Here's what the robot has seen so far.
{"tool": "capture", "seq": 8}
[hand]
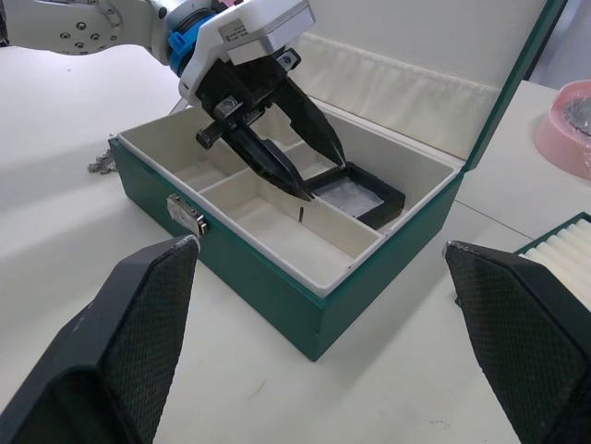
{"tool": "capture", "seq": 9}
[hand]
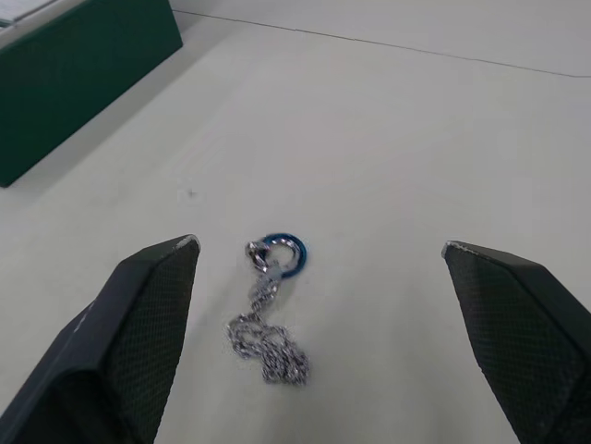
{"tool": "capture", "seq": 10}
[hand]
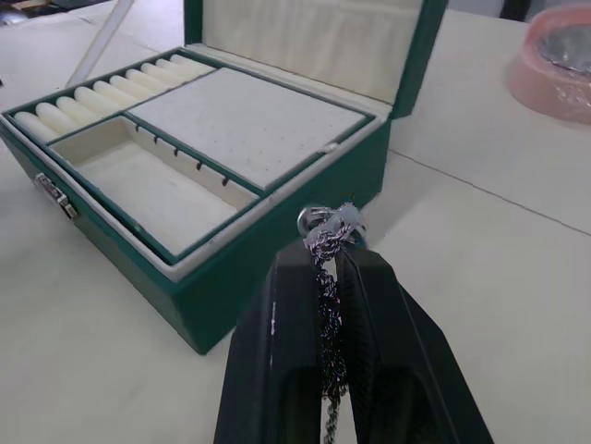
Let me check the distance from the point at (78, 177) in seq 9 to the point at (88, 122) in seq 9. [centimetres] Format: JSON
{"result_cm": 5.2}
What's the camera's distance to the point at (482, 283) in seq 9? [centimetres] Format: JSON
{"result_cm": 8.3}
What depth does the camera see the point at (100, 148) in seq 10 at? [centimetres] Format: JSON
{"result_cm": 24.0}
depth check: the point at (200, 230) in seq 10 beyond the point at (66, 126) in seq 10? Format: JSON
{"result": false}
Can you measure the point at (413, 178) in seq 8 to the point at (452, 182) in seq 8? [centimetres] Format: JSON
{"result_cm": 3.7}
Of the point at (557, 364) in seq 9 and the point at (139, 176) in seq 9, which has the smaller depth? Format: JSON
{"result": "point at (557, 364) in seq 9"}
